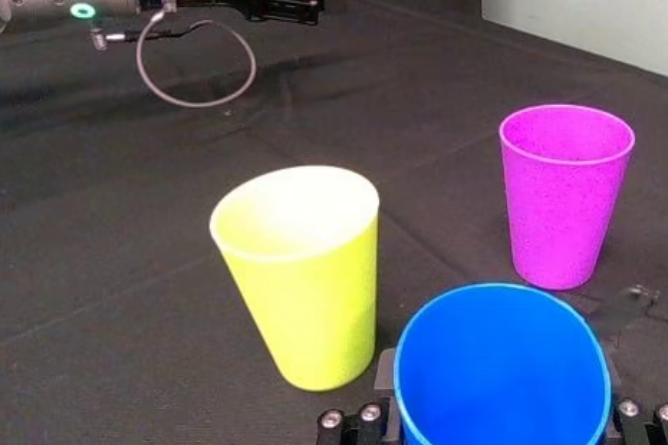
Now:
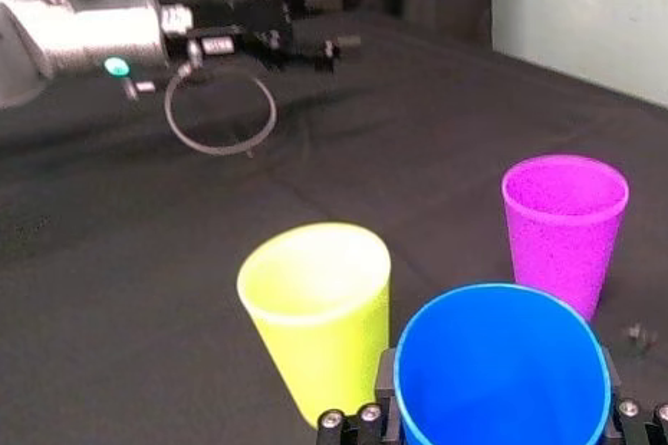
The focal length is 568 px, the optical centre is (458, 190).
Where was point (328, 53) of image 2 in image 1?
[312, 2]
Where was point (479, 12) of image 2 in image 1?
out of view
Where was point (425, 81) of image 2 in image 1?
[413, 47]
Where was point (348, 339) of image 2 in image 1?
[332, 281]
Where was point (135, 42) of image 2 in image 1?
out of view
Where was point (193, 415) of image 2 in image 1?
[160, 373]
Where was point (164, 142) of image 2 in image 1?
[135, 102]
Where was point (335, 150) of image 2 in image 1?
[318, 110]
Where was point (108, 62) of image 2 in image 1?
[73, 6]
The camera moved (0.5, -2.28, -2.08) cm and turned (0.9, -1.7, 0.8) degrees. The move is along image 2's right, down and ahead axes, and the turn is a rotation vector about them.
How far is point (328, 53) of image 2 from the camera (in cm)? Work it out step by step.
In image 1: (312, 2)
Lens distortion: small
With the camera's turn undone = (312, 2) rotated by (-0.9, 1.7, -0.8) degrees = (328, 15)
Disparity in y = 15 - 53 = -38 px
Pixels from centre = 15 - 190 = -175 px
Depth = (focal length * move down - pixels from centre * move ahead) / disparity = (568 * (-2.28) - (-175) * (-2.08)) / (-38) = (-1295.04 - 364) / (-38) = -1659.04 / (-38) = 43.7 cm
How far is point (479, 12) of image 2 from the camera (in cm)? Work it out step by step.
In image 1: out of view, so can't triangulate
Estimated depth ≈ 95.7 cm
